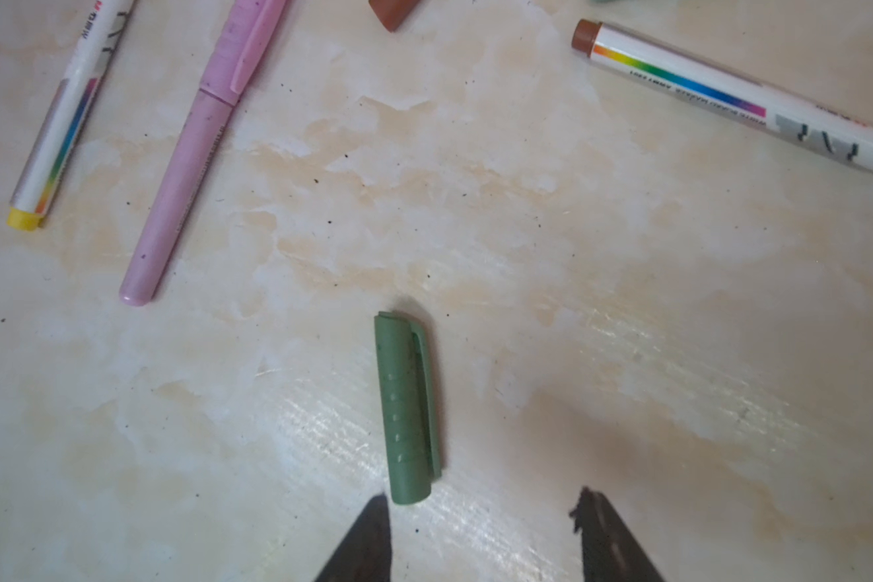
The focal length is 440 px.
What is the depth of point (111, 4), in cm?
17.5
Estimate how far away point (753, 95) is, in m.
0.134
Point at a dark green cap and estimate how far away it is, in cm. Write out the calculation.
Location: (406, 410)
Edges: (382, 409), (434, 404)
Span in pixels = √((434 - 382)² + (409 - 404)²) = 52 px
Real span ≈ 1.7 cm
Distance = focal length · real span / span in pixels = 440 · 1.7 / 52 = 14.4 cm
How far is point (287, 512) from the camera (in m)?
0.160
